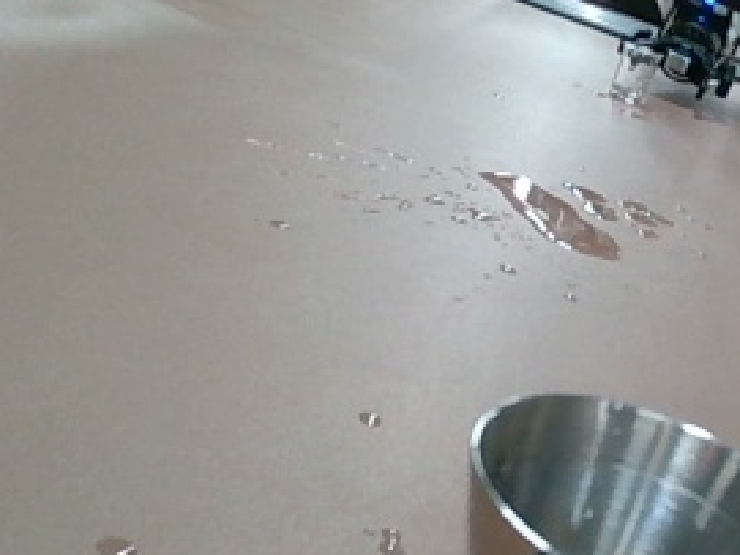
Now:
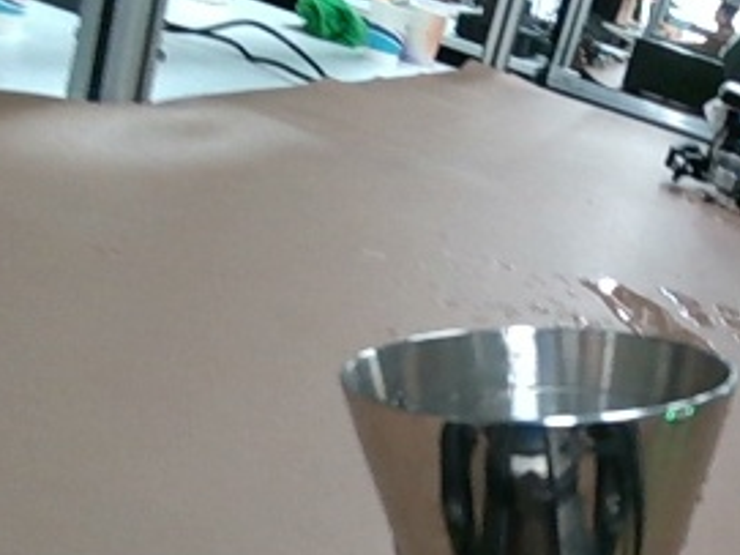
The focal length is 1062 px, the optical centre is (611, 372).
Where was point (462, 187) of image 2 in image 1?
[359, 76]
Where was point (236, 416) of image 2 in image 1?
[98, 309]
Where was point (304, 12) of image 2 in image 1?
out of view
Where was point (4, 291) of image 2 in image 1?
out of view
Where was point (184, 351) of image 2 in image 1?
[42, 241]
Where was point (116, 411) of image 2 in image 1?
out of view
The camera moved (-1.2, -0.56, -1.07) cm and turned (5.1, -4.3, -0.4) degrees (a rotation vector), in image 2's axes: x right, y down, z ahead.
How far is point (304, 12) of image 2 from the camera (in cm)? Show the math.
In image 1: out of view, so can't triangulate
Depth: about 164.6 cm
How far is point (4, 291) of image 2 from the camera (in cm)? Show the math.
In image 1: out of view, so can't triangulate
Depth: about 42.5 cm
